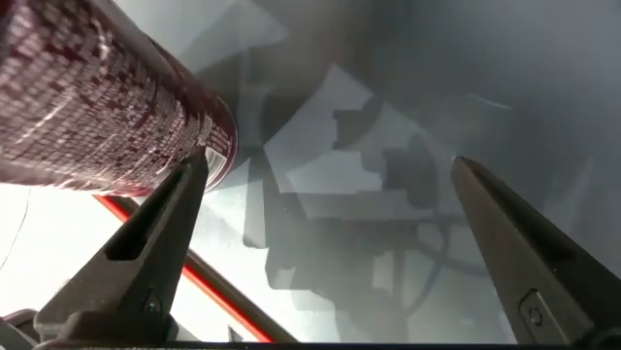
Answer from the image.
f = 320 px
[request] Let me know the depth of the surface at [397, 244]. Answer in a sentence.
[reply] That's 20 centimetres.
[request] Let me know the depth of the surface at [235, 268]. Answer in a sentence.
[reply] That's 20 centimetres.
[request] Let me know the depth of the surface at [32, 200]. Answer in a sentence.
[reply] That's 19 centimetres.
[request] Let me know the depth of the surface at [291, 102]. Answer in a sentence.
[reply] That's 21 centimetres.
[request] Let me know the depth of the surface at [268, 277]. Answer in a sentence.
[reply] That's 20 centimetres.
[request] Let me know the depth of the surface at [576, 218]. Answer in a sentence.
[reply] That's 21 centimetres.
